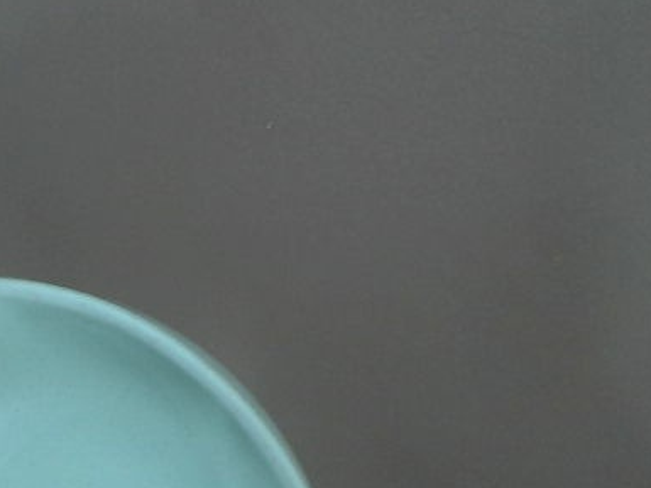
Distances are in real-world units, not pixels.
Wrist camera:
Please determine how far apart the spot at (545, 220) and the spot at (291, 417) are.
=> 118 millimetres
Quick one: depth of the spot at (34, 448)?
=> 194 millimetres
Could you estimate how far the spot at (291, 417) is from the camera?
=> 300 millimetres
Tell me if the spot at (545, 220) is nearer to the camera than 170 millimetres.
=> no
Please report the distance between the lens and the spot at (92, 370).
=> 197 millimetres
